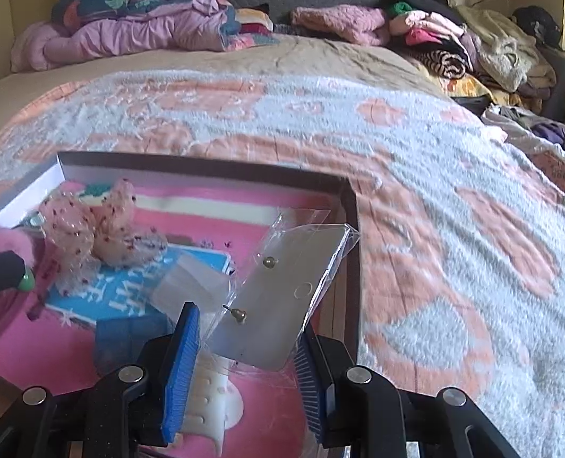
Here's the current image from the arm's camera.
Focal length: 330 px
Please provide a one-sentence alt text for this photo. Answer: A two-fingered gripper reaches over an open box of small items resting on a patterned fabric, with piles of cloth in the background.
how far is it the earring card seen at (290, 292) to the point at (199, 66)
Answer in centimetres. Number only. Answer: 84.6
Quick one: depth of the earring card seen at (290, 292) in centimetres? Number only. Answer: 11.4
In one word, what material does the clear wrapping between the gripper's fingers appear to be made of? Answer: Plastic
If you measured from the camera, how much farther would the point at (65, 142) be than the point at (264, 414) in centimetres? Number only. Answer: 23.3
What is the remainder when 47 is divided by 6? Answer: The remainder is 5.
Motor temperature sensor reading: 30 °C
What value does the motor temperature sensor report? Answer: The motor temperature sensor reports 30 °C.
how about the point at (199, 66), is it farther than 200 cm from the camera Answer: Nope
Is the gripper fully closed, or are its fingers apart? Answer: The gripper's fingers are apart, so it is not fully closed.
